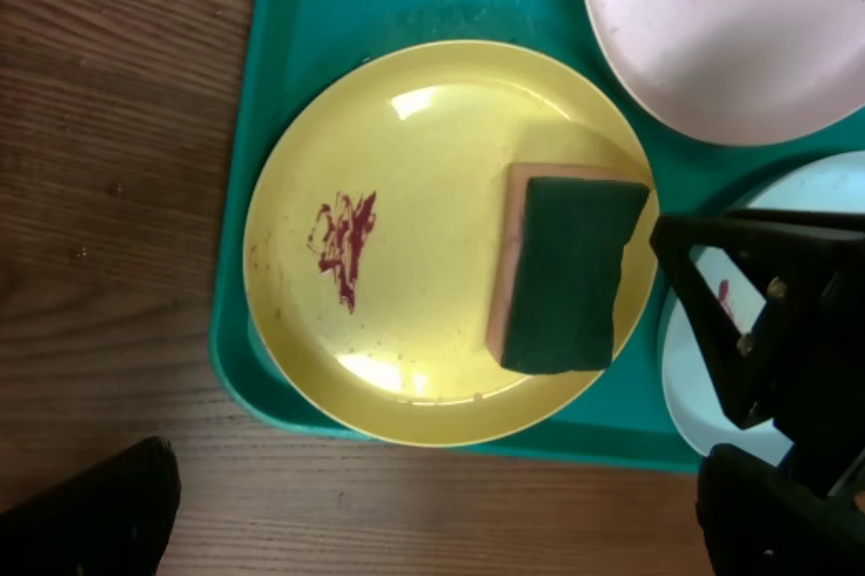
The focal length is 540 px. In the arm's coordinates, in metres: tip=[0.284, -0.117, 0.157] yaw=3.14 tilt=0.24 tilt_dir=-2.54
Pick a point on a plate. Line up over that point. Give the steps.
Plate: pixel (376, 208)
Going straight down, the gripper lands at: (366, 240)
Gap right in the picture ≈ 0.005 m
Gap up in the picture ≈ 0.014 m
Picture right, in the arm's axes = (cos(yaw), sin(yaw)) = (cos(3.14), sin(3.14)) = (-1.000, 0.002)
Picture up, in the arm's axes = (-sin(yaw), cos(yaw)) = (-0.002, -1.000)
Move = gap right × picture right + gap up × picture up = 0.005 × (-1.000, 0.002) + 0.014 × (-0.002, -1.000) = (-0.005, -0.014) m
New position = tip + move = (0.284, -0.117) + (-0.005, -0.014) = (0.279, -0.131) m
Length of the move = √((-0.005)² + (-0.014)²) = 0.015 m
Already lined up (within 0.02 m)? 0.015 < 0.02, so yes
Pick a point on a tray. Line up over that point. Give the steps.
Tray: pixel (331, 20)
Going straight down, the gripper lands at: (366, 240)
Gap right in the picture ≈ -0.011 m
Gap up in the picture ≈ 0.091 m
Picture right, in the arm's axes = (cos(yaw), sin(yaw)) = (cos(3.14), sin(3.14)) = (-1.000, 0.002)
Picture up, in the arm's axes = (-sin(yaw), cos(yaw)) = (-0.002, -1.000)
Move = gap right × picture right + gap up × picture up = -0.011 × (-1.000, 0.002) + 0.091 × (-0.002, -1.000) = (0.011, -0.091) m
New position = tip + move = (0.284, -0.117) + (0.011, -0.091) = (0.295, -0.208) m
Length of the move = √(0.011² + (-0.091)²) = 0.092 m
Already lined up (within 0.02 m)? 0.092 ≥ 0.02, so no
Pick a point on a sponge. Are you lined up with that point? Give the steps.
Sponge: pixel (576, 203)
Going straight down, the gripper lands at: (366, 240)
Gap right in the picture ≈ 0.085 m
Gap up in the picture ≈ 0.020 m
Picture right, in the arm's axes = (cos(yaw), sin(yaw)) = (cos(3.14), sin(3.14)) = (-1.000, 0.002)
Picture up, in the arm's axes = (-sin(yaw), cos(yaw)) = (-0.002, -1.000)
Move = gap right × picture right + gap up × picture up = 0.085 × (-1.000, 0.002) + 0.020 × (-0.002, -1.000) = (-0.085, -0.020) m
New position = tip + move = (0.284, -0.117) + (-0.085, -0.020) = (0.199, -0.137) m
Length of the move = √((-0.085)² + (-0.020)²) = 0.087 m
Lined up (within 0.02 m)? 0.087 ≥ 0.02, so no
